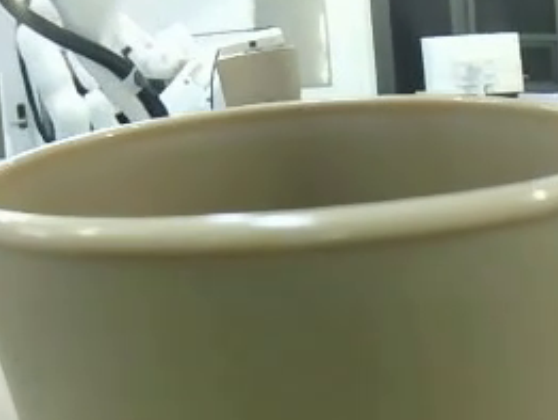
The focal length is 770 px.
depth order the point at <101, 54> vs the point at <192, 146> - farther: point at <101, 54>
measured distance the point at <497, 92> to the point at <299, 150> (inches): 217.4
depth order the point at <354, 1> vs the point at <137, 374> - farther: point at <354, 1>
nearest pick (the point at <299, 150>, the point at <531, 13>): point at <299, 150>
